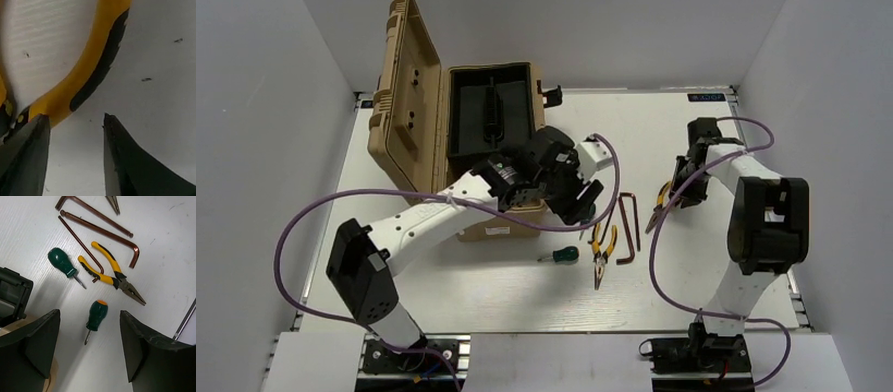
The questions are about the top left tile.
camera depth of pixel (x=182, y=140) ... 17.7 centimetres
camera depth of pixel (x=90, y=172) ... 19.4 centimetres
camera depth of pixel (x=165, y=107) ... 16.5 centimetres
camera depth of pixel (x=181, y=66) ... 15.2 centimetres
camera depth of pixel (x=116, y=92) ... 16.2 centimetres
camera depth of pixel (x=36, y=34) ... 14.6 centimetres
